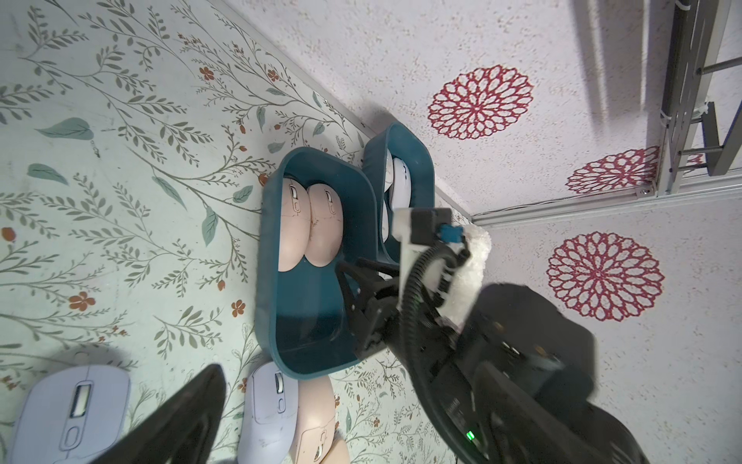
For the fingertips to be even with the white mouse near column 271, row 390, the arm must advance 11.5 cm.
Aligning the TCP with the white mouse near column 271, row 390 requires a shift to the left.
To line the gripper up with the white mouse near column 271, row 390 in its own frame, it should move 8.8 cm to the left and 18.5 cm down.
